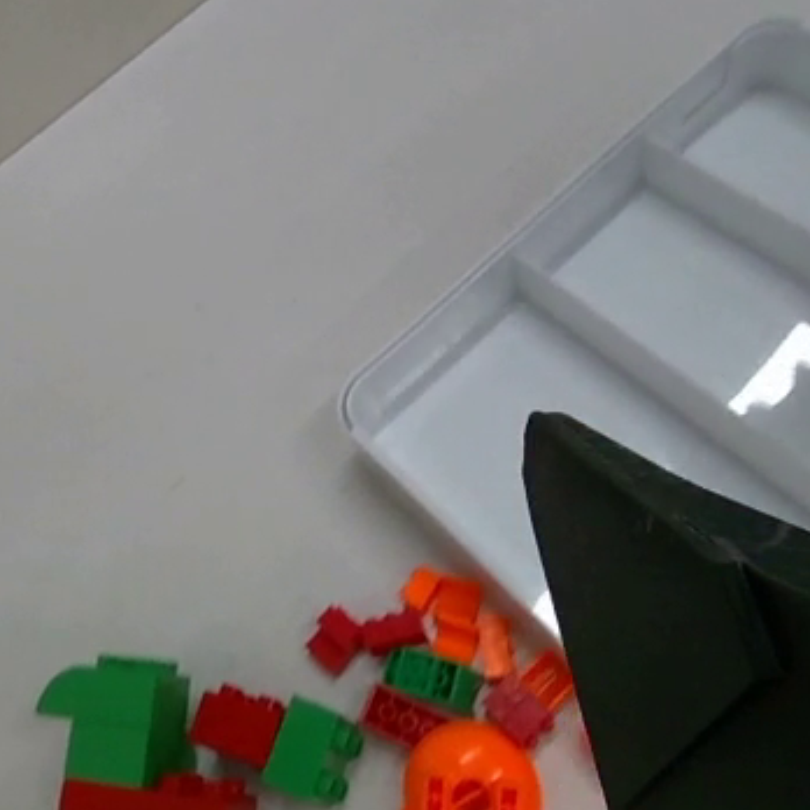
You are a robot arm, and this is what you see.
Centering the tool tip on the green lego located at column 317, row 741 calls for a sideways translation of 19 mm to the right.
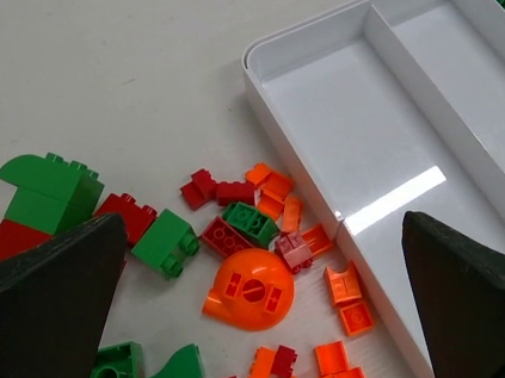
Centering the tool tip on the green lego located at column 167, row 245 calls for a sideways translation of 56 mm to the left.
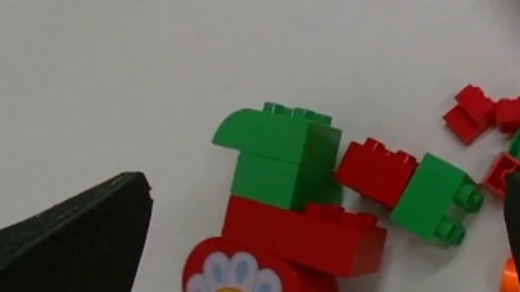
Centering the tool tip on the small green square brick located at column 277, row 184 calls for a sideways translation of 22 mm to the left.
